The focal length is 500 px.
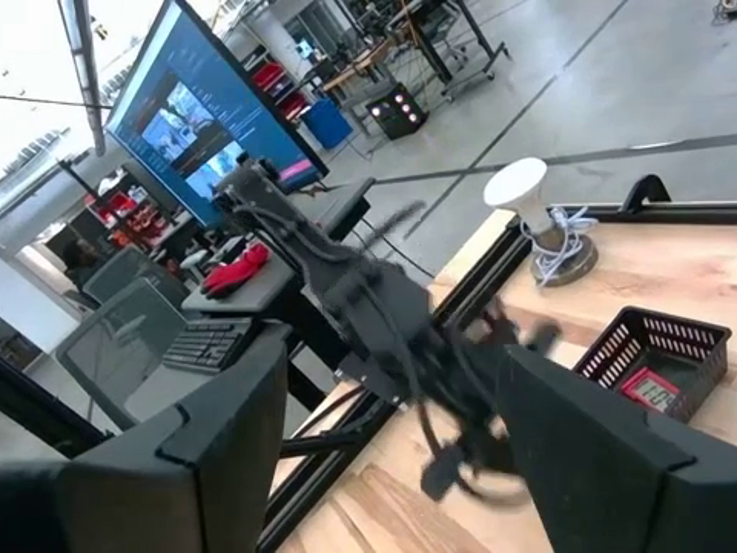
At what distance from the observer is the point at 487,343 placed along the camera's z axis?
0.394 m

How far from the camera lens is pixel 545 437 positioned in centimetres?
8.6

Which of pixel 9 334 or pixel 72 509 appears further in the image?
pixel 9 334

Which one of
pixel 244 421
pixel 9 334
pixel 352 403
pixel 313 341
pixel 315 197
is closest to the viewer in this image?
pixel 244 421

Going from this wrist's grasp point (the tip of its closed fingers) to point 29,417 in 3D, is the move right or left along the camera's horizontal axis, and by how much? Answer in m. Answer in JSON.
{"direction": "left", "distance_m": 0.394}

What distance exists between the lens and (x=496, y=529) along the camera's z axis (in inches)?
20.83

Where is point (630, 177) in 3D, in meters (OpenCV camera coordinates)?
(1.301, -0.493, 2.532)

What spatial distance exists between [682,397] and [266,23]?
556.7cm

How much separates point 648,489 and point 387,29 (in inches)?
223.74

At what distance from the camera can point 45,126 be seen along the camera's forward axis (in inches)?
170.49

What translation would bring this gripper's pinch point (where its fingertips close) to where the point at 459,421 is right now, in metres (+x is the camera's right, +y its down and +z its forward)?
(0.070, 0.102, 0.310)

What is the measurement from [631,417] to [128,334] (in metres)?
2.018

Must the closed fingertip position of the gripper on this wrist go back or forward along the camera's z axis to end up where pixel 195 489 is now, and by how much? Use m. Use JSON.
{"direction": "back", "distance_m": 0.051}

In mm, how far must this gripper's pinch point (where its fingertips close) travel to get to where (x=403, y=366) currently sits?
313

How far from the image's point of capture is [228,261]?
1.395 m

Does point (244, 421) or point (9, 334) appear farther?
point (9, 334)

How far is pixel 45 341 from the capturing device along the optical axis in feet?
15.439

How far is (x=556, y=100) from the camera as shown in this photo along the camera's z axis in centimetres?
375.4

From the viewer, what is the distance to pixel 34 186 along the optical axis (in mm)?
4462

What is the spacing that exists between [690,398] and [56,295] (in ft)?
17.599

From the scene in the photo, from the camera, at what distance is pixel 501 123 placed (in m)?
3.931

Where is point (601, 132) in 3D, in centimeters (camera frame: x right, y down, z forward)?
(137.3, -85.0, 300.4)

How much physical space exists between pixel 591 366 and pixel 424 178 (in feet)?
11.972

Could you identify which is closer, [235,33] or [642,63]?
[642,63]

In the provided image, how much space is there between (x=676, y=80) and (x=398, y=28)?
2.981 m

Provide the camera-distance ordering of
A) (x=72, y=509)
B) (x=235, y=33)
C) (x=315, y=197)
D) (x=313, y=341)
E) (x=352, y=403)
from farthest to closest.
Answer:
(x=235, y=33) → (x=315, y=197) → (x=313, y=341) → (x=352, y=403) → (x=72, y=509)

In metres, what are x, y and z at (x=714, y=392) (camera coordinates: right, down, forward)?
(0.337, 0.113, 0.496)
